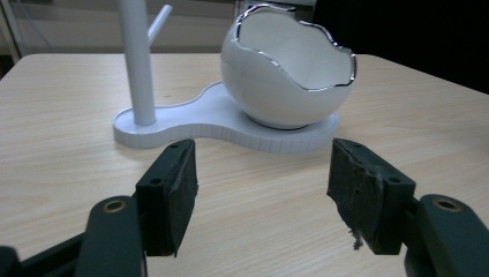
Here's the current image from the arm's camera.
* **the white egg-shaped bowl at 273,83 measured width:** 12.4 centimetres.
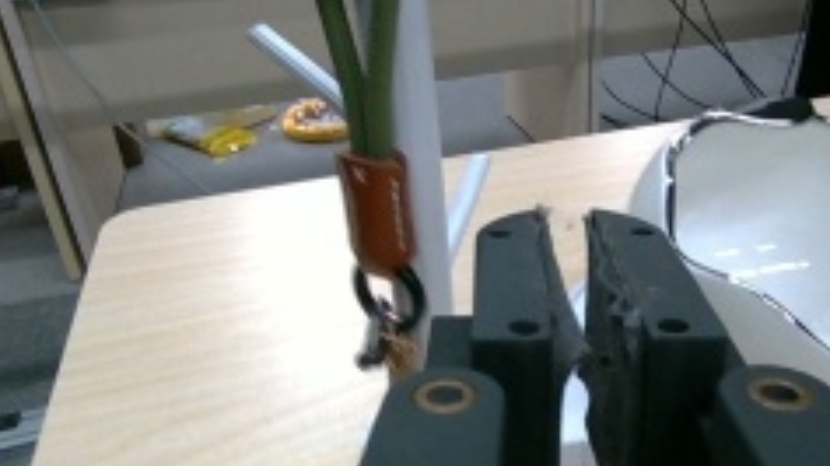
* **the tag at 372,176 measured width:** 1.7 centimetres.
